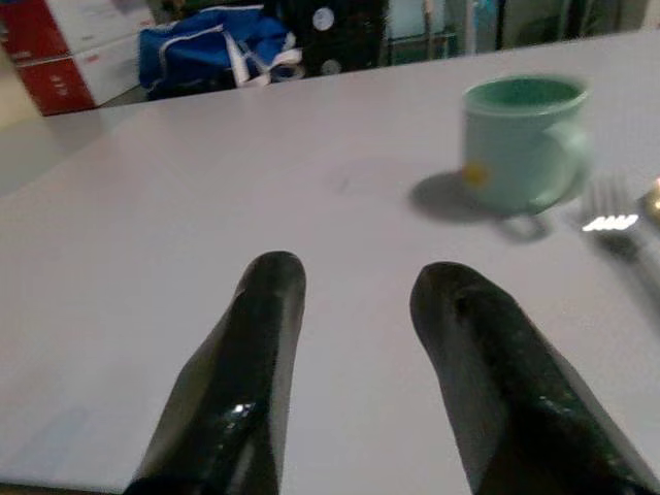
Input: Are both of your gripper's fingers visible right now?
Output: Yes, both of my gripper's fingers are visible.
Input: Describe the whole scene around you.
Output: I'm looking across a pale table with my two dark, shiny gripper fingers in the foreground. A light green mug stands on the right, with a fork near it and part of a shiny object at the right edge. Beyond the table are red and white boxes, a blue fabric item with white straps, and some dark equipment.
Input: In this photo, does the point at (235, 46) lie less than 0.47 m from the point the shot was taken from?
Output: No
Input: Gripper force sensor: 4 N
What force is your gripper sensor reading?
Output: My gripper force sensor reads 4 N.
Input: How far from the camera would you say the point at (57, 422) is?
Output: Looking through the camera, the point at (57, 422) is about 0.219 m away.
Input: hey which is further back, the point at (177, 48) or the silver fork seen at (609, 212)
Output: When the point at (177, 48) and the silver fork seen at (609, 212) are compared by camera distance, the farther is the point at (177, 48).
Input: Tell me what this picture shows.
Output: My two dark gripper fingers reach over a pale tabletop with a light green mug and a fork on the right.
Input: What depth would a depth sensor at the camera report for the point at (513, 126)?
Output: As far as I can tell, the point at (513, 126) is 0.254 m from the camera.
